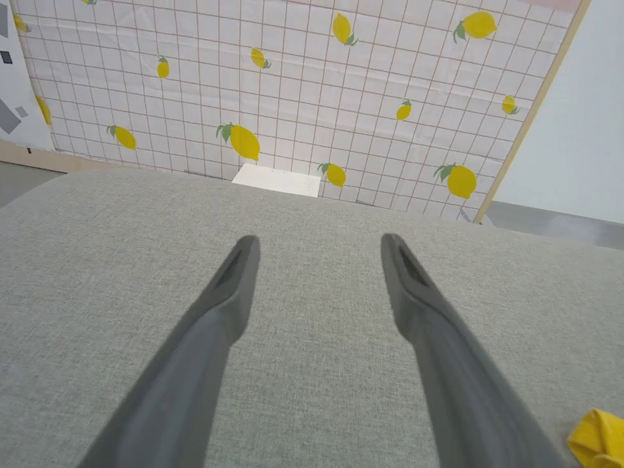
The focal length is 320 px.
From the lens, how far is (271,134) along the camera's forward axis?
2.730ft

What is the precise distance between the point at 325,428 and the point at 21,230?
0.975ft

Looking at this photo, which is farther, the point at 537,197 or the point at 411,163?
the point at 537,197

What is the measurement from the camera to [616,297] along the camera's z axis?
29.1 cm

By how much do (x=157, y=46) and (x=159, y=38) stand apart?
0.019 meters

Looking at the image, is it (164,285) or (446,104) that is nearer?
(164,285)

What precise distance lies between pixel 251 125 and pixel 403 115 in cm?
38.8

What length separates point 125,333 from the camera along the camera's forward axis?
196mm

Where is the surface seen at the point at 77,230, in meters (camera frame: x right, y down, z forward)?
(-0.207, -0.003, 0.273)

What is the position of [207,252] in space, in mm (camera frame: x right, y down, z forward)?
(-88, 15, 266)

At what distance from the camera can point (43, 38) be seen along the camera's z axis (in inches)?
28.63

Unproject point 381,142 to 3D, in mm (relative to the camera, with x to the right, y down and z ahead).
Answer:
(179, -237, 816)

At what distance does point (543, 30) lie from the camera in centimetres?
64.4

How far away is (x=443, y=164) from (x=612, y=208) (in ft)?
2.365

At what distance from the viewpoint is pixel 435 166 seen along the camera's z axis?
84.1 cm

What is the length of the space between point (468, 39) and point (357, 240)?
2.062 feet

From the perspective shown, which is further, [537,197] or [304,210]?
[537,197]

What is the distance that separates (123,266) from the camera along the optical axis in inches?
9.52

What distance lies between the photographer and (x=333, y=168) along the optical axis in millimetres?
872

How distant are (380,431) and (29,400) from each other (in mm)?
185

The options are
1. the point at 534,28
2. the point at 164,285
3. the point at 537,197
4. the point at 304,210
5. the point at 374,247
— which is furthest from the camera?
the point at 537,197

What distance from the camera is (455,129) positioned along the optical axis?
77.9 centimetres

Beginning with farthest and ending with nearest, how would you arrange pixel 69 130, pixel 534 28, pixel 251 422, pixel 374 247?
1. pixel 69 130
2. pixel 534 28
3. pixel 374 247
4. pixel 251 422
